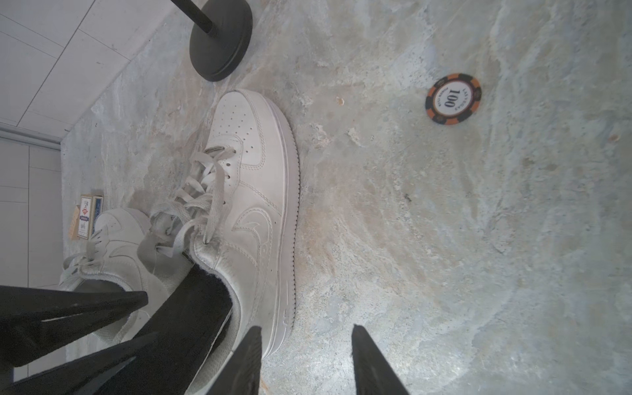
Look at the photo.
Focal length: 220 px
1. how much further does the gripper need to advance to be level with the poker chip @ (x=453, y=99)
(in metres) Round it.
0.15 metres
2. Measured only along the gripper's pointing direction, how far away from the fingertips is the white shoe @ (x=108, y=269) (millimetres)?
159 millimetres
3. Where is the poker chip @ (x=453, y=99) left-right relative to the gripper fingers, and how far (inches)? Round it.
5 inches to the right
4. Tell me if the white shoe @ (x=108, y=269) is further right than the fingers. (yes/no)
no
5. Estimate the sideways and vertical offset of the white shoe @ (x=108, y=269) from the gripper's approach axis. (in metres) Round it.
0.26 metres to the left, 0.10 metres down
